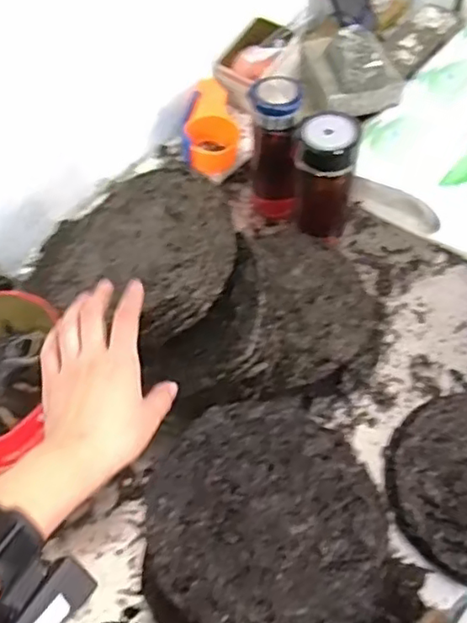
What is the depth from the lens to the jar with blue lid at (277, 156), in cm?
81.5
